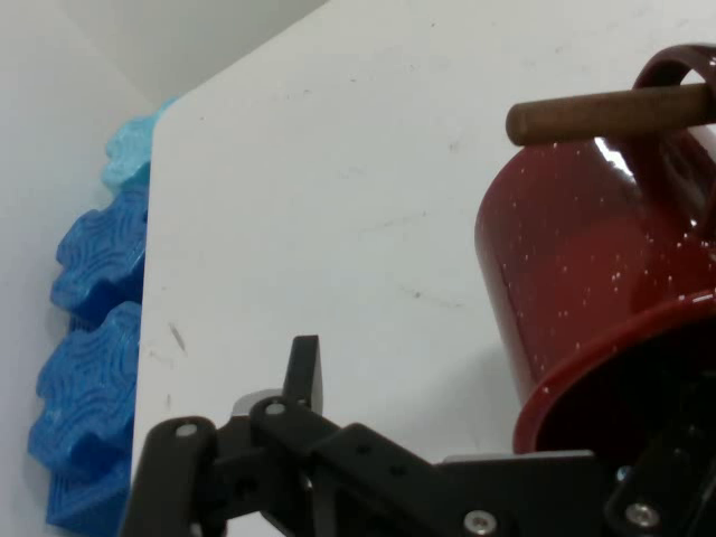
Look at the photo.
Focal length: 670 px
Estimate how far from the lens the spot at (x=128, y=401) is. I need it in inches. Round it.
I'd estimate 19 inches.

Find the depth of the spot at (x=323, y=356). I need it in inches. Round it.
Roughly 15 inches.

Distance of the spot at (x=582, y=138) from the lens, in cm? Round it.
That's 16 centimeters.

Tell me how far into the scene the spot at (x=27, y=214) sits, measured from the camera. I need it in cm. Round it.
The spot at (x=27, y=214) sits about 67 centimeters away.

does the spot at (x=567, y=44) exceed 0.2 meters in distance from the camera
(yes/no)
Yes.

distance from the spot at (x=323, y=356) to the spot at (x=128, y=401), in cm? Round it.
Somewhere around 18 centimeters.

